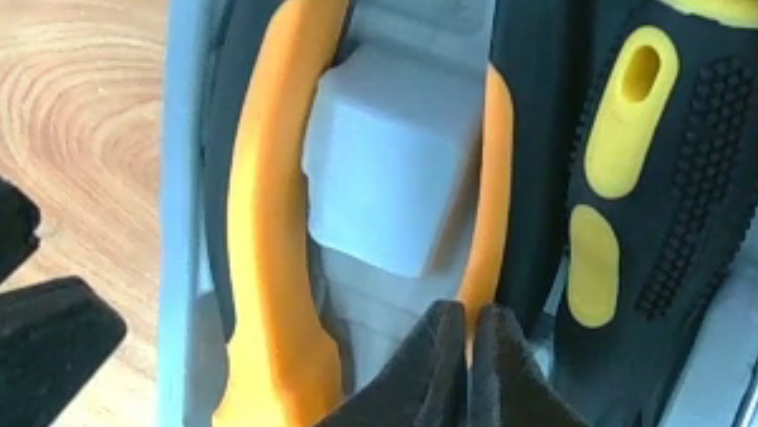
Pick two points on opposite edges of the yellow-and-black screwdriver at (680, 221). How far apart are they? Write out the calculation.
Actual size ≈ 2.3 cm
Edge pixels: (572, 191), (742, 238)
Size in pixels = √((742 − 572)² + (238 − 191)²) = 176 px
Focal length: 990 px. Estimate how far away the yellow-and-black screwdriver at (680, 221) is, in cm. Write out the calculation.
Distance from the camera = focal length × actual size ÷ size in pixels = 990 × 2.3 ÷ 176 = 12.9 cm
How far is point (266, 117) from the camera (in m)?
0.147
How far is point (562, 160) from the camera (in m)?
0.138
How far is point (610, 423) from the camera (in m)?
0.144
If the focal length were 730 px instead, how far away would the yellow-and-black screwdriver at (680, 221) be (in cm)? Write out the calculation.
Distance from the camera = focal length × actual size ÷ size in pixels = 730 × 2.3 ÷ 176 = 9.5 cm
